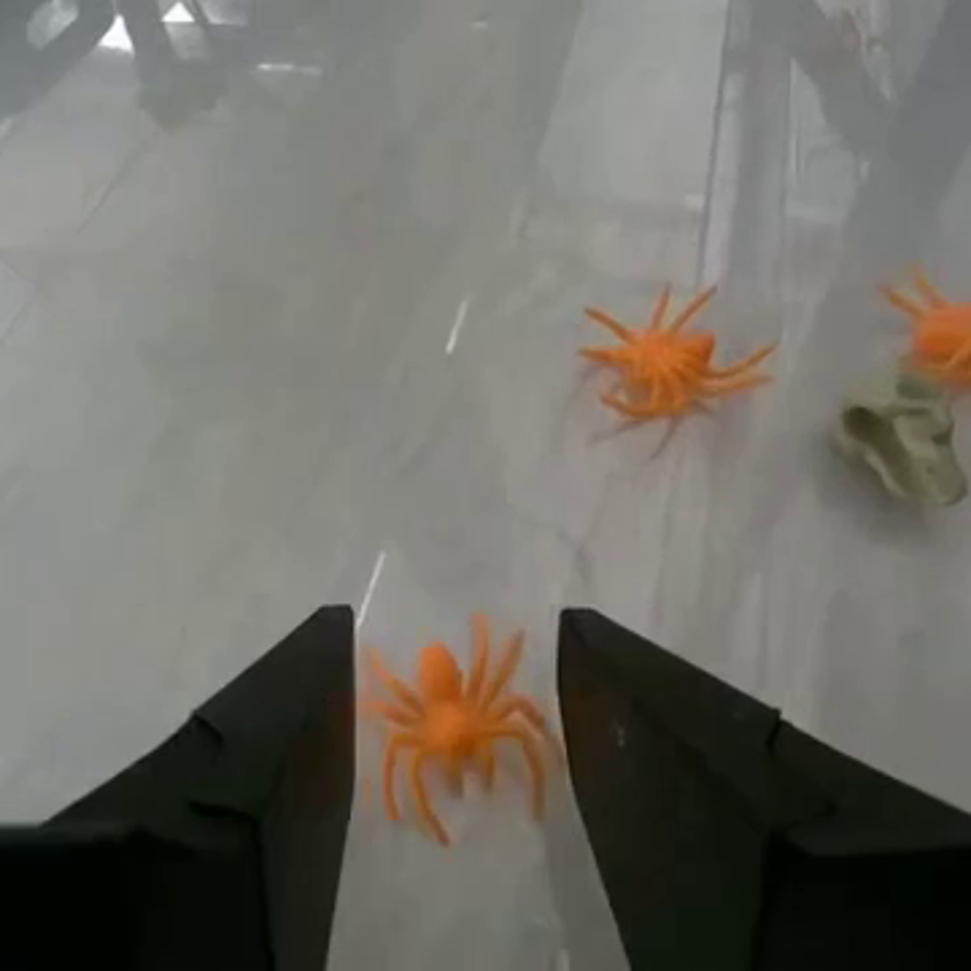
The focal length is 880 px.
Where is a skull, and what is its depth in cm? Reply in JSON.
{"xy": [904, 443], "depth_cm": 13.1}
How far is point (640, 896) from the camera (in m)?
0.081
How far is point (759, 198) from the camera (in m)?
0.180
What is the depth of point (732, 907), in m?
0.064
